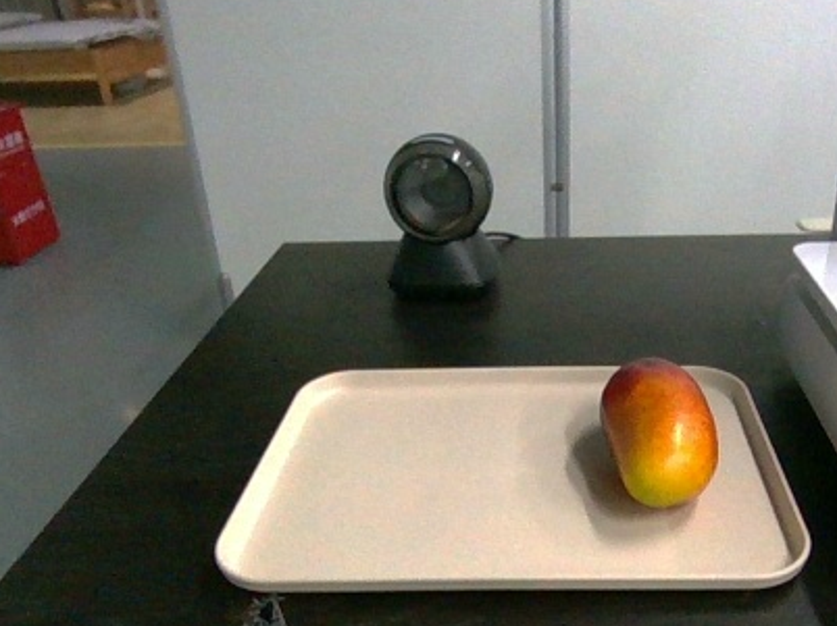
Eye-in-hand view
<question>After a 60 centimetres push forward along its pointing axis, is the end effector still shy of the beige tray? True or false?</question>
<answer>false</answer>
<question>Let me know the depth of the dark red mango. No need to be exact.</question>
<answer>44 centimetres, roughly.</answer>
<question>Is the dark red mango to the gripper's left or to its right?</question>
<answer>The answer is right.</answer>
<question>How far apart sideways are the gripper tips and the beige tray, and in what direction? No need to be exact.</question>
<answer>Should be 8 centimetres left.</answer>
